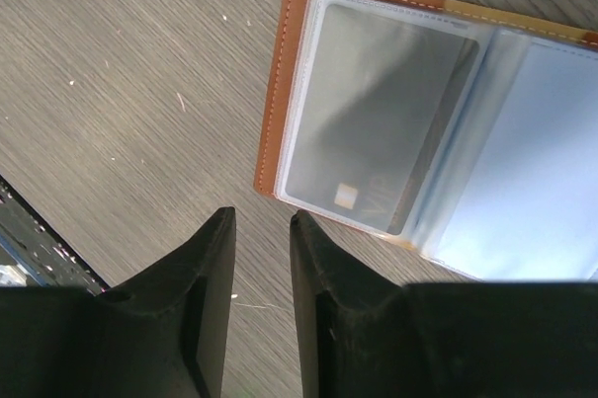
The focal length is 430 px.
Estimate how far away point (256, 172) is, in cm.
21.1
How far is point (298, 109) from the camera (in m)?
0.176
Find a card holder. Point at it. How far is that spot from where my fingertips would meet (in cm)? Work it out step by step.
Where the fingertips would meet: at (260, 218), depth ≈ 14.9 cm
Card holder: at (444, 141), depth ≈ 15.7 cm
Ahead = object depth - fingertip depth = 15.7 - 14.9 = 0.8 cm
Right of the fingertips ≈ 6.7 cm
Down from the fingertips ≈ -2.7 cm
Total distance = √(ahead² + right² + down²) = √(0.8² + 6.7² + (-2.7)²) = 7.3 cm
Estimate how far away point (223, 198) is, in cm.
23.2
